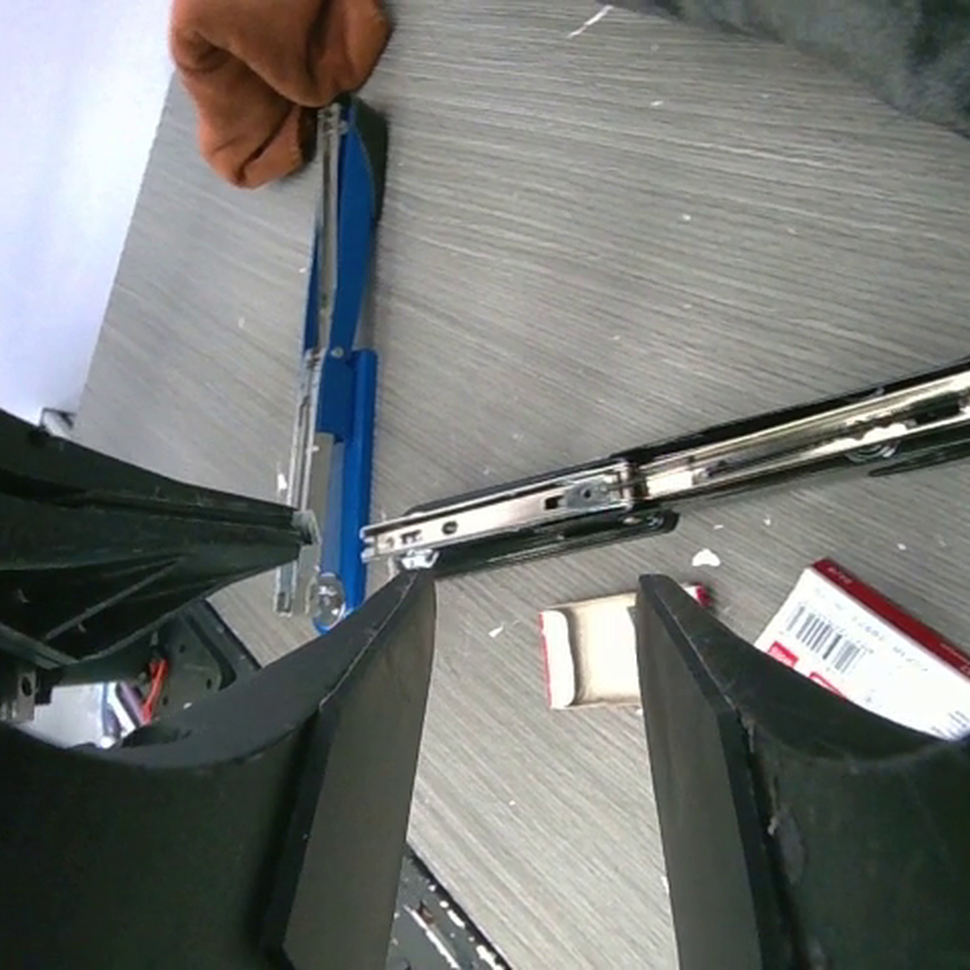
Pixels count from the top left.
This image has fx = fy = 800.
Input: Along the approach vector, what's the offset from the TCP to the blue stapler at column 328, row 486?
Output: ~180mm
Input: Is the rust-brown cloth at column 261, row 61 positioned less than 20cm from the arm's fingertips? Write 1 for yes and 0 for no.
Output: 0
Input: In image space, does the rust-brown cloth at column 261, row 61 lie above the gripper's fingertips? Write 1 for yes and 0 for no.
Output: 1
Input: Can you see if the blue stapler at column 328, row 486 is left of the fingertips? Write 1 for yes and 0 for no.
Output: 1
